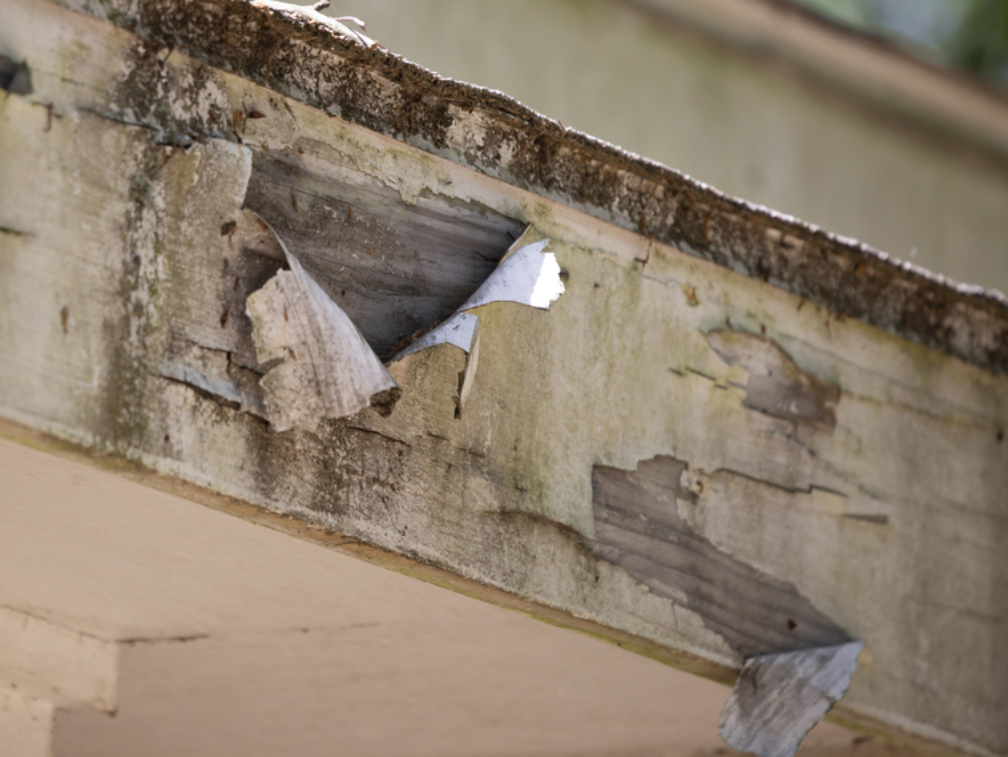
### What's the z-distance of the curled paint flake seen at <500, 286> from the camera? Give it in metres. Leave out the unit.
0.712

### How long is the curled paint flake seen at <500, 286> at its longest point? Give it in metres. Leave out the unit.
0.087

